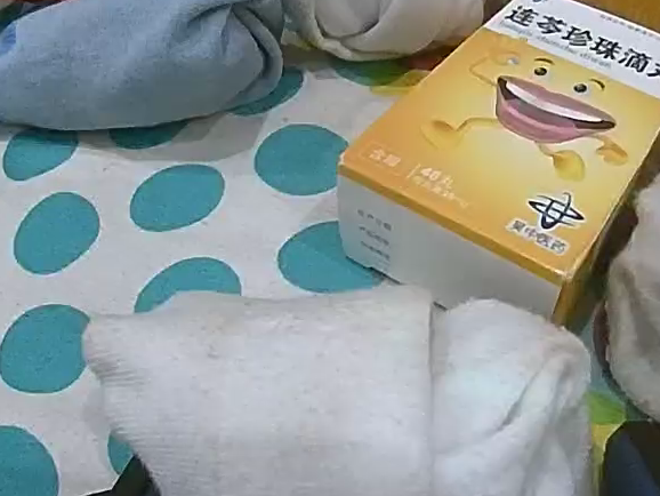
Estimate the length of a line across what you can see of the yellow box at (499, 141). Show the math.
Physical size ≈ 5.1 cm
Endpoints: (404, 94), (623, 203)
Size in pixels = √((623 − 404)² + (203 − 94)²) = 245 px
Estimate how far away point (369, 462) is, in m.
0.09
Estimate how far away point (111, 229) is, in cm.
16.1
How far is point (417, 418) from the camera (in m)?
0.09
